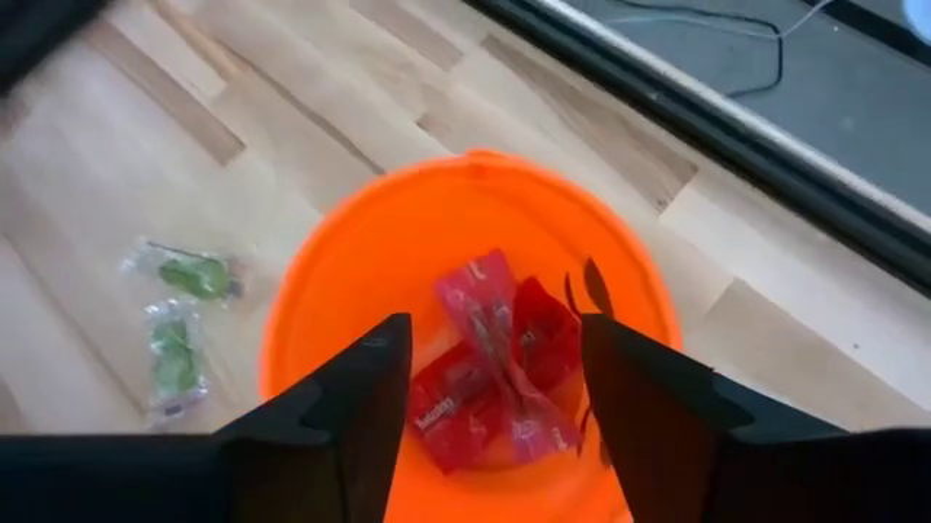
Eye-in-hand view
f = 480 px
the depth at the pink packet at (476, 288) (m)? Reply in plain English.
From the lens, the pink packet at (476, 288) is about 0.251m away.
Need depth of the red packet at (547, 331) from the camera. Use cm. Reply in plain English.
The red packet at (547, 331) has a depth from the camera of 25.3cm.
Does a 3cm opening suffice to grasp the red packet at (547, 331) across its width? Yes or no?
no
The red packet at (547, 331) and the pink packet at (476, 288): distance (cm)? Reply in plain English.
In the real scene, the red packet at (547, 331) and the pink packet at (476, 288) are separated by 4.5cm, point to point.
